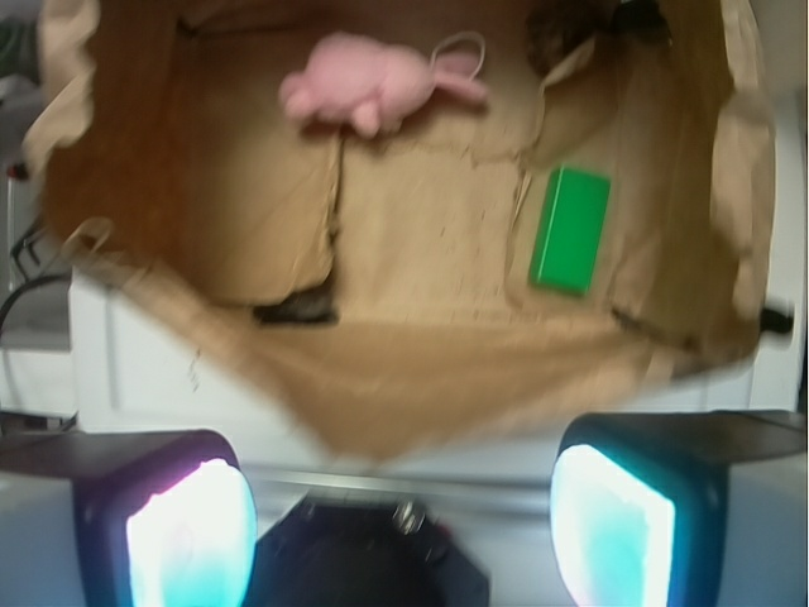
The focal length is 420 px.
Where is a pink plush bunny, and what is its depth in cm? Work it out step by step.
Pixel: (367, 82)
Edge pixels: (281, 85), (484, 85)
Span in pixels = 484 − 281 = 203 px
True span ≈ 11.6 cm
Depth = focal length × true span ÷ span in pixels = 420 × 11.6 ÷ 203 = 24.0 cm
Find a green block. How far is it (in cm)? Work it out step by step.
Pixel: (569, 237)
Edge pixels: (557, 288), (582, 172)
Span in pixels = √((582 − 557)² + (288 − 172)²) = 119 px
True span ≈ 6.9 cm
Depth = focal length × true span ÷ span in pixels = 420 × 6.9 ÷ 119 = 24.4 cm
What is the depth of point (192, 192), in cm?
25.3
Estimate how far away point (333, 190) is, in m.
0.25
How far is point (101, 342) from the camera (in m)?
0.26
